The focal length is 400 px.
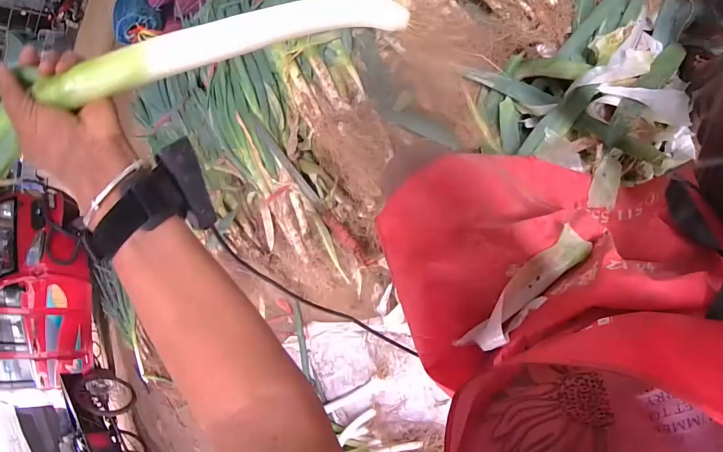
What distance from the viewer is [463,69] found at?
2.376ft

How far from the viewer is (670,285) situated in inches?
10.29

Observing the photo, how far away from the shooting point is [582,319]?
0.323 meters

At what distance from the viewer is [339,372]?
3.774ft

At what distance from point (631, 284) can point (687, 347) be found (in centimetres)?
11.8

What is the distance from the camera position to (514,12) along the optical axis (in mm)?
697

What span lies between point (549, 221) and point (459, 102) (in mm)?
449

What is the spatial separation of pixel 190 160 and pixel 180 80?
1.277m

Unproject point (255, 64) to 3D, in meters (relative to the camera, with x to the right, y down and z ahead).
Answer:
(-0.324, -0.443, 1.051)

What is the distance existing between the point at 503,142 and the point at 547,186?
0.229 metres

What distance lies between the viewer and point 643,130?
1.690 feet

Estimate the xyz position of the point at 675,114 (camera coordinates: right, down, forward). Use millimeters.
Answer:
(525, -177, 497)

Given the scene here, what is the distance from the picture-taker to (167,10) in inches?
67.41

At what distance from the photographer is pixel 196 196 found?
11.24 inches

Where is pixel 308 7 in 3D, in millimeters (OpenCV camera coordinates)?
(-51, -173, 288)

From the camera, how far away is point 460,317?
0.404 meters

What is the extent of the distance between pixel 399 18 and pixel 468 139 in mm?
463
